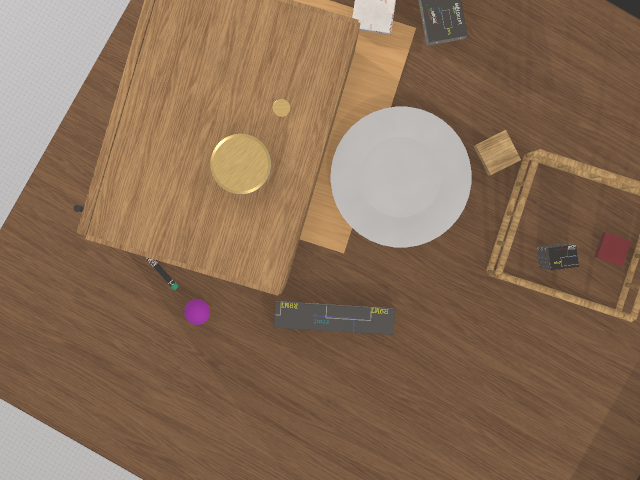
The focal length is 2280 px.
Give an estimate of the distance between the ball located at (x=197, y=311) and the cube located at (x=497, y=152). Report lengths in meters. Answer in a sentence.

The real-world distance between the ball located at (x=197, y=311) and the cube located at (x=497, y=152) is approximately 0.56 m.

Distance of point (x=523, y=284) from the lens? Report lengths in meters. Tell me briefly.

The camera sees point (x=523, y=284) at a depth of 3.59 m.

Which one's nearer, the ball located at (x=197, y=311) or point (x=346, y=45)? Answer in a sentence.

Checking the ball located at (x=197, y=311) against point (x=346, y=45), the one with less depth is point (x=346, y=45).

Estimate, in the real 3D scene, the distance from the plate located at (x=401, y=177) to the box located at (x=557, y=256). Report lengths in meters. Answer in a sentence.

The real-world distance between the plate located at (x=401, y=177) and the box located at (x=557, y=256) is approximately 0.33 m.

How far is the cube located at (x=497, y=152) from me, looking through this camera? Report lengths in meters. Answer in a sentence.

From the look of it, the cube located at (x=497, y=152) is 3.73 m from the camera.

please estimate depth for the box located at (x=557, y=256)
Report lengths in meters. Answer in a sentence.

The estimated depth of the box located at (x=557, y=256) from the camera is 3.59 m.

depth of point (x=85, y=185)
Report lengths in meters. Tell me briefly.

Point (x=85, y=185) sits 3.78 m from the camera.

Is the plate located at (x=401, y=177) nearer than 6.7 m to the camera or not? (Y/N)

Y

